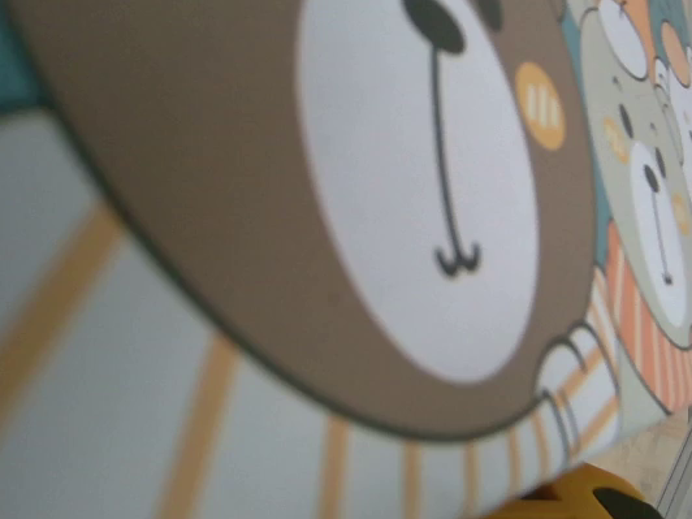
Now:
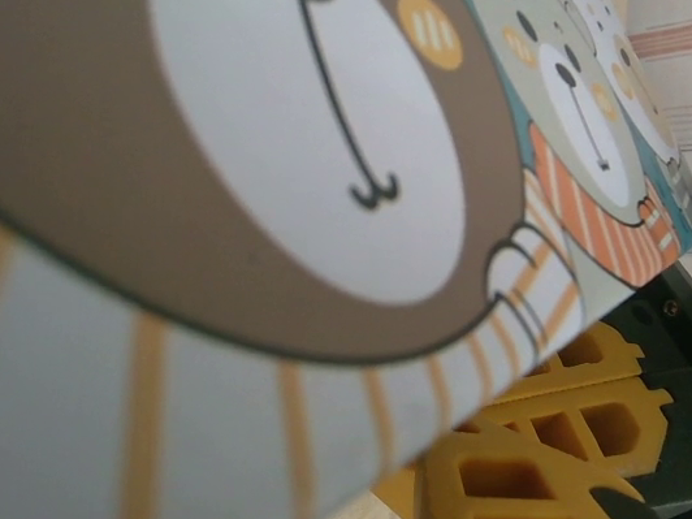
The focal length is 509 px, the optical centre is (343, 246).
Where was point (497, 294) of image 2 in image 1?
moved
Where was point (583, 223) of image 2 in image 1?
moved
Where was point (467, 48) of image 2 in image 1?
moved
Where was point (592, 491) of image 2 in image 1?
on the gripper
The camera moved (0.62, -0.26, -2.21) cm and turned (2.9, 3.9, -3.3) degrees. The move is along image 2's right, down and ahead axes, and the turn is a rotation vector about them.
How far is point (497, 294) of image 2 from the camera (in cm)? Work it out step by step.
Match in image 1: it moved, so can't triangulate
Depth: about 6.1 cm
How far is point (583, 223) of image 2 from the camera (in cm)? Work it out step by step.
Match in image 1: it moved, so can't triangulate
Depth: about 7.8 cm
